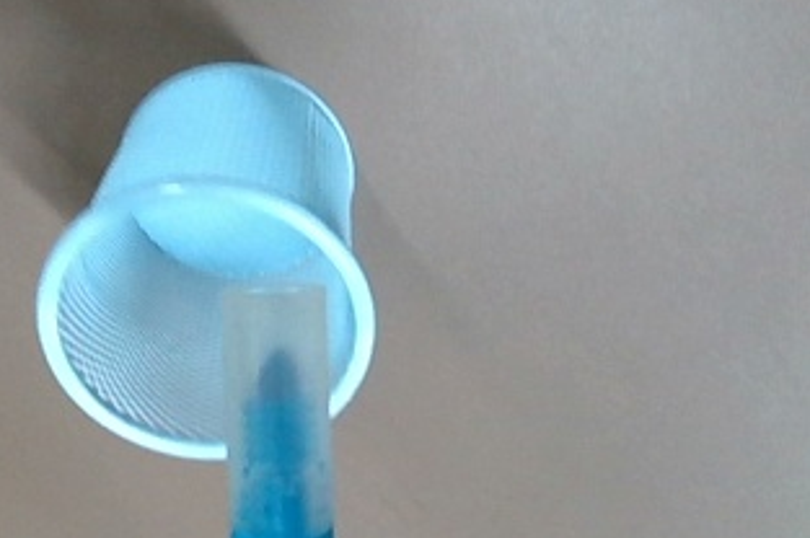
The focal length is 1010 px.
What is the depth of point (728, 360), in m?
0.395
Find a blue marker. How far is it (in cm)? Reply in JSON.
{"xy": [275, 327], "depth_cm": 14.2}
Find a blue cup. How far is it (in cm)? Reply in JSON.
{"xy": [223, 192], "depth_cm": 24.2}
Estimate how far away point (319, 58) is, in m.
0.325
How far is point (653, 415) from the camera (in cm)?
40.7
